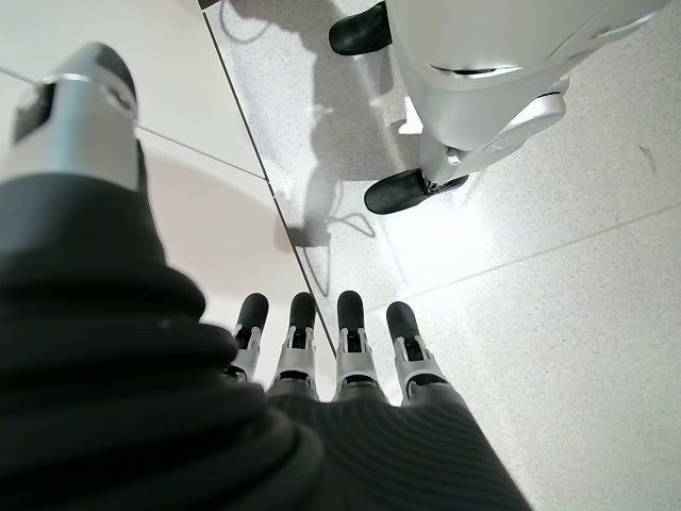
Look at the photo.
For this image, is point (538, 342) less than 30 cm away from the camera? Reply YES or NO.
NO
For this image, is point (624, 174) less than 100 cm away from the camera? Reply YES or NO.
YES
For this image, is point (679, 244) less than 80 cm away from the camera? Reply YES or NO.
YES
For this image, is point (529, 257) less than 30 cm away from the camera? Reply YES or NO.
NO
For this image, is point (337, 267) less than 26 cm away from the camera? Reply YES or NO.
NO
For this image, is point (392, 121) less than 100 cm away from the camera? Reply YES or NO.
YES
